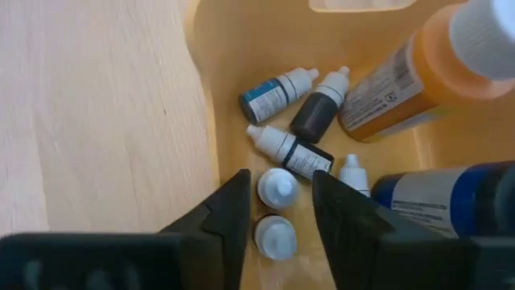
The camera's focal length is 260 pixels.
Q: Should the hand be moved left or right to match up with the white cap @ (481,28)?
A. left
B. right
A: B
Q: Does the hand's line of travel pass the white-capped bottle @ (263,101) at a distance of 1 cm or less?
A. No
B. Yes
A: A
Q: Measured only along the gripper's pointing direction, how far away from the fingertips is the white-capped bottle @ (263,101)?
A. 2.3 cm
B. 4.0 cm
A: B
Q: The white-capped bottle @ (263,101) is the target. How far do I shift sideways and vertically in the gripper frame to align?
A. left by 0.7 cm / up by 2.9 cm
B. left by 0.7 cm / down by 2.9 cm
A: A
